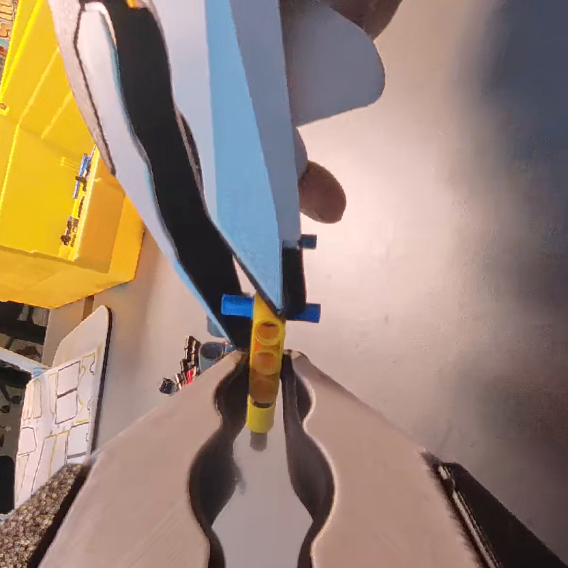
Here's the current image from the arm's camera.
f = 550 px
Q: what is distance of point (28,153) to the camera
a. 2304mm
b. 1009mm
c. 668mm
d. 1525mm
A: c
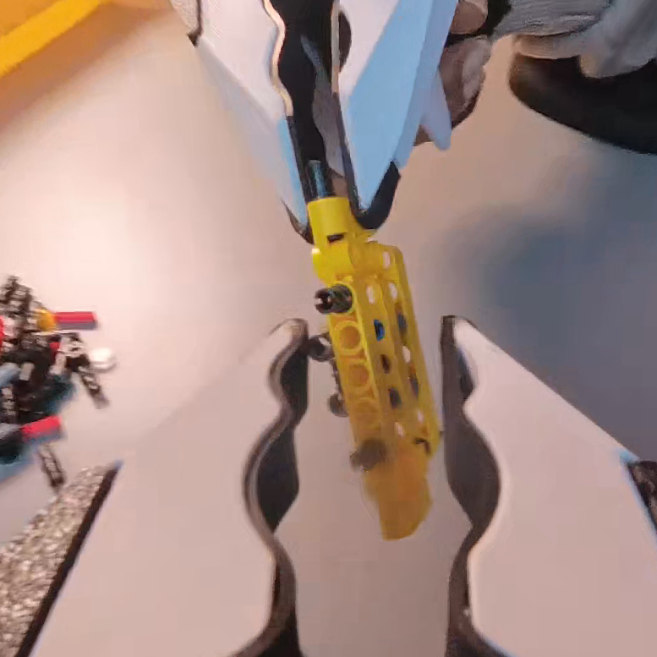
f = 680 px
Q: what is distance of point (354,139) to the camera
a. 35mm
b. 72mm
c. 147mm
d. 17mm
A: c
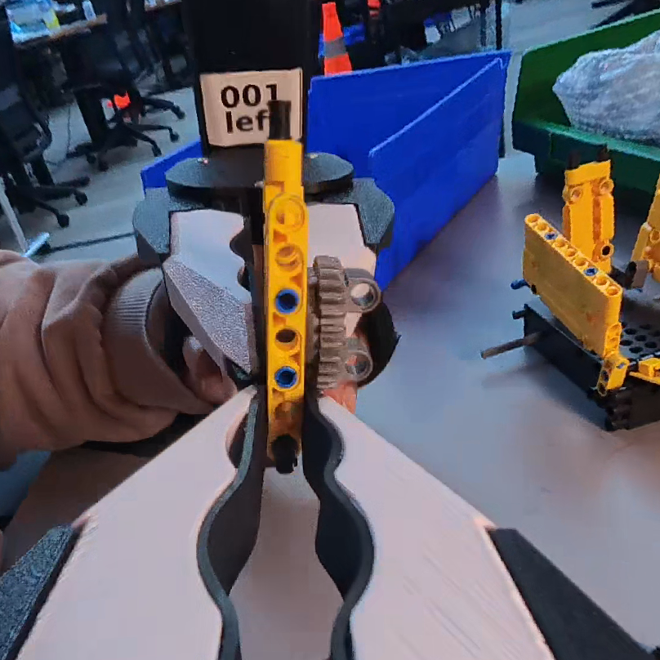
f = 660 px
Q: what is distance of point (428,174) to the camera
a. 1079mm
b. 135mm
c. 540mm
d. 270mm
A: c
